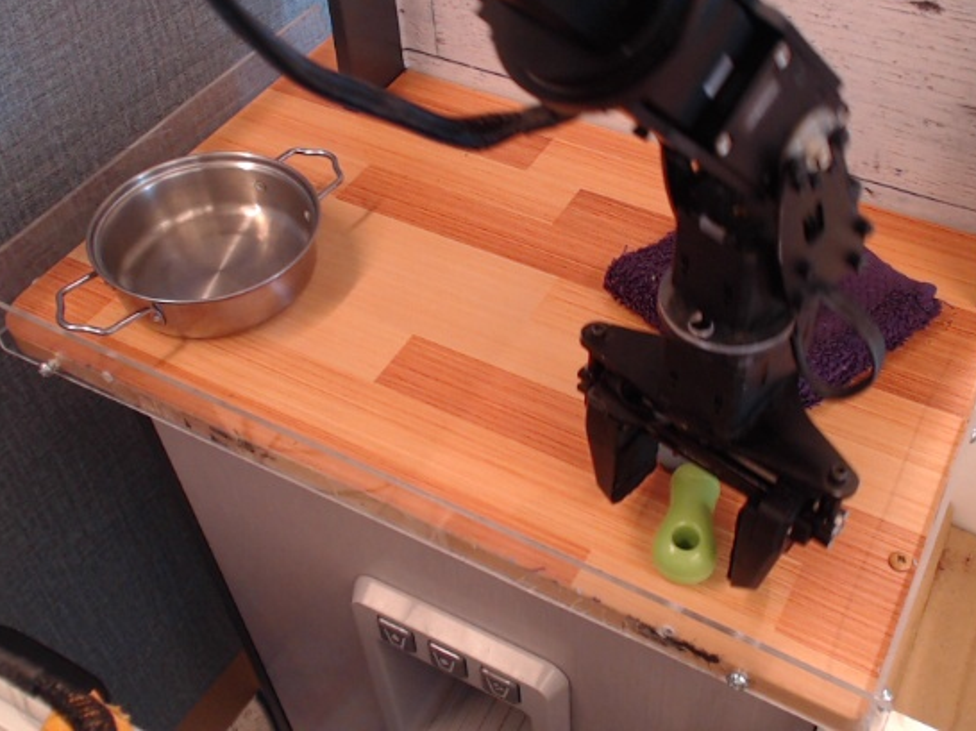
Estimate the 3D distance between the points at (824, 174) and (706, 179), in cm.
4.3
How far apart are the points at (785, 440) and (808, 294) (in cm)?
5.9
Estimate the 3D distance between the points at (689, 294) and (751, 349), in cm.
2.4
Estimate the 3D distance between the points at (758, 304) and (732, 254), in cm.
2.1
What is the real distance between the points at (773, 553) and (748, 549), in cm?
1.1
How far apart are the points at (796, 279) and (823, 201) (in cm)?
2.5
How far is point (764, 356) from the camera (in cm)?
31.9
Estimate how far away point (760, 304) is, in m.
0.30
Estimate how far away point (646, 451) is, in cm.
39.4
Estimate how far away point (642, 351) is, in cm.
36.0
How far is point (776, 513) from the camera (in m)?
0.33
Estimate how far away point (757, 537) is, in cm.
34.3
